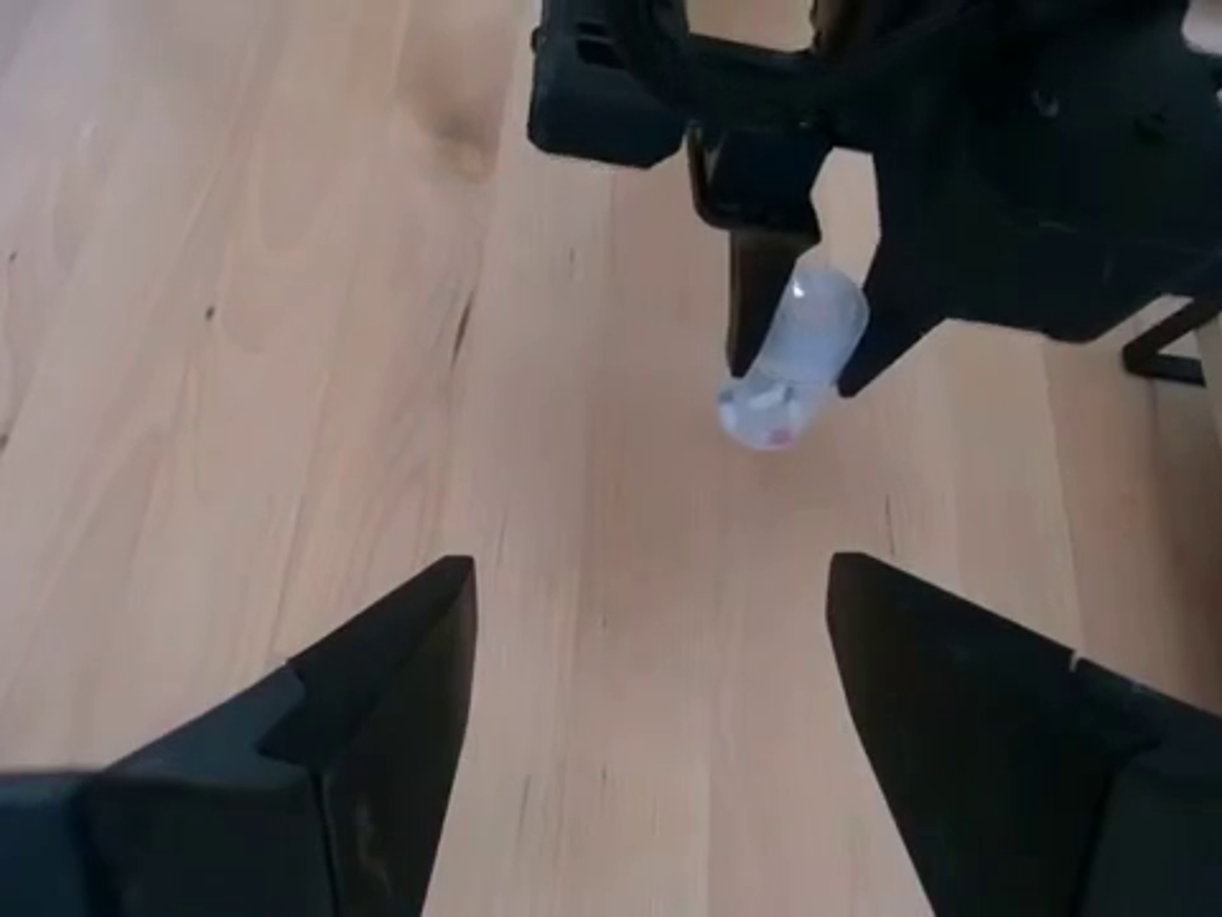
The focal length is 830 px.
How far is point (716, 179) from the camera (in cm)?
19.4
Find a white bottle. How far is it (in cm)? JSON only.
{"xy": [770, 403], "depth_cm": 26.2}
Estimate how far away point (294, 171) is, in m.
0.321
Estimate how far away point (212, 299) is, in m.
0.297
